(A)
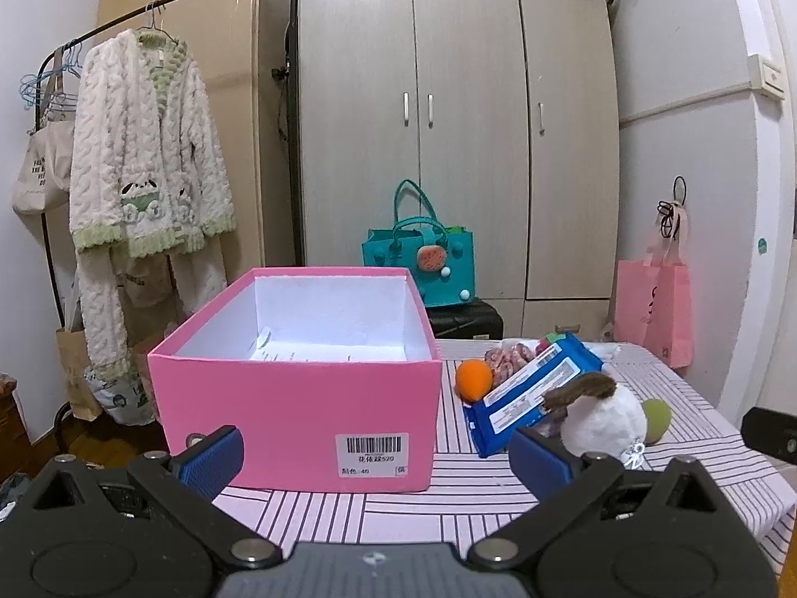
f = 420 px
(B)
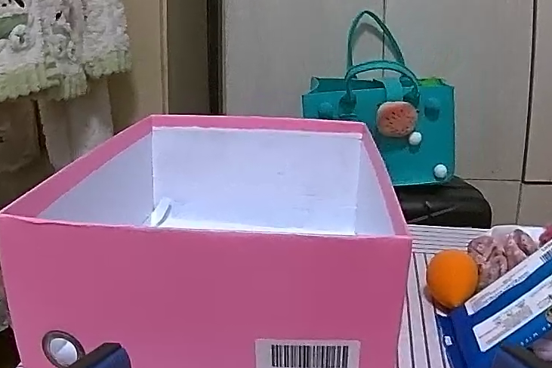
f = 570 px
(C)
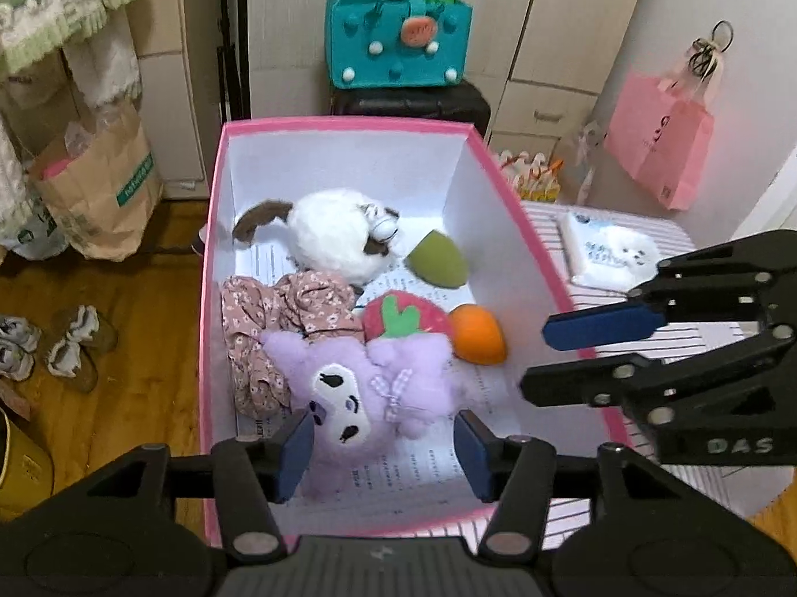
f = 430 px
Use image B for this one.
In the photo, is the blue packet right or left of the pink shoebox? right
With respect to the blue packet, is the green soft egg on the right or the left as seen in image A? right
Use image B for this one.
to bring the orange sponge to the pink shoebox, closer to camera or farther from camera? closer
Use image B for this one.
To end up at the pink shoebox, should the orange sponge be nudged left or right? left
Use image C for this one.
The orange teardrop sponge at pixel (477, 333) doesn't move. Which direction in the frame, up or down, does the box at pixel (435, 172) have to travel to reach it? down
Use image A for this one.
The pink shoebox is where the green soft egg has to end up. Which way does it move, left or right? left
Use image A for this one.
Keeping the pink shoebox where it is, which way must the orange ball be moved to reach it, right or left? left
